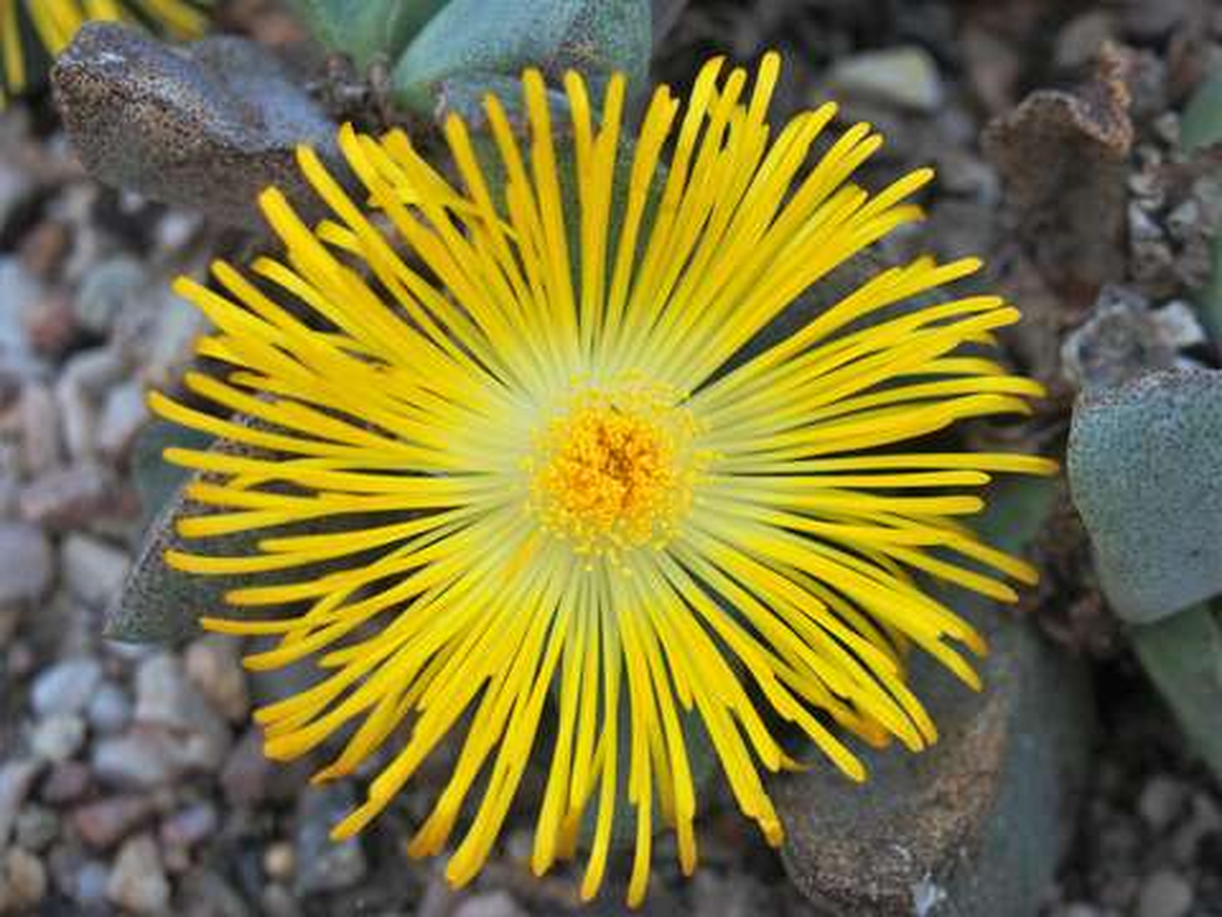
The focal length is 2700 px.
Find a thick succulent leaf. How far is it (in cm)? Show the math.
Location: (187, 592)
Opposite edges: (110, 638), (263, 454)
Size in pixels = sqrt((263 - 110)**2 + (638 - 454)**2) = 239 px
Physical size ~ 1.2 cm
Depth = focal length * physical size / size in pixels = 2700 * 1.2 / 239 = 13.6 cm
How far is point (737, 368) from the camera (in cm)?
13.9
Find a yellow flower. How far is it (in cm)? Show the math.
Location: (596, 462)
Opposite edges: (169, 561), (1039, 393)
Size in pixels = sqrt((1039 - 169)**2 + (561 - 393)**2) = 886 px
Physical size ~ 4.3 cm
Depth = focal length * physical size / size in pixels = 2700 * 4.3 / 886 = 13.1 cm
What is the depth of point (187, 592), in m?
0.132
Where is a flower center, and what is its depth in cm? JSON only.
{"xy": [614, 469], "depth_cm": 13.6}
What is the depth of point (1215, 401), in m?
0.124
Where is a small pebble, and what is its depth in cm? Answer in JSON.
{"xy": [67, 495], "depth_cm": 15.8}
